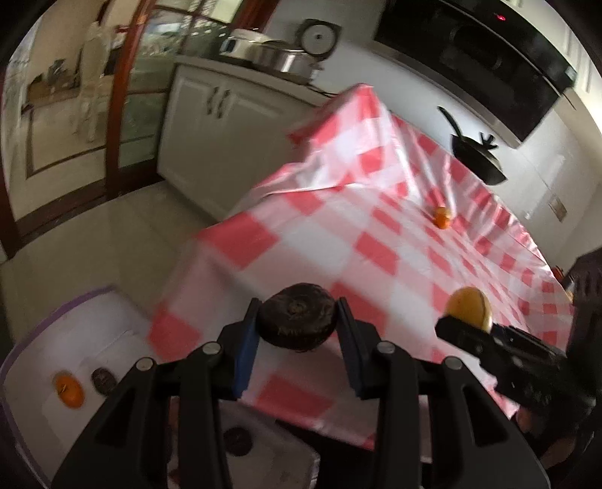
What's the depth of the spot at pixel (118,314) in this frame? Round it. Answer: It's 9 inches away.
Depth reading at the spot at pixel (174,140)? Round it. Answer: Around 39 inches.
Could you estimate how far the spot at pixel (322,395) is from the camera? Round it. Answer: Roughly 6 inches.
